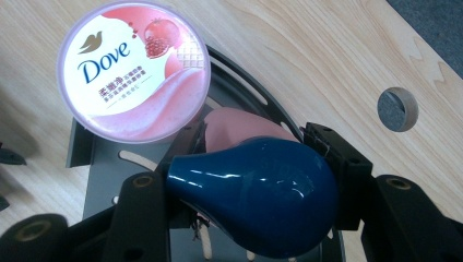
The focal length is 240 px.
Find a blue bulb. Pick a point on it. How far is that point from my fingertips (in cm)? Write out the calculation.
Where the fingertips would meet: at (249, 144), depth ≈ 11.2 cm
Blue bulb: at (259, 185), depth ≈ 6.9 cm
Forward = object depth - fingertip depth = 6.9 - 11.2 = -4.3 cm
Right of the fingertips ≈ -0.1 cm
Down from the fingertips ≈ 0.9 cm
Straight-line distance = sqrt(forward^2 + right^2 + down^2) = sqrt((-4.3)^2 + (-0.1)^2 + 0.9^2) = 4.4 cm
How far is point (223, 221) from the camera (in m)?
0.07
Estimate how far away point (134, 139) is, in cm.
14.9
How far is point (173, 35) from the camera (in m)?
0.16
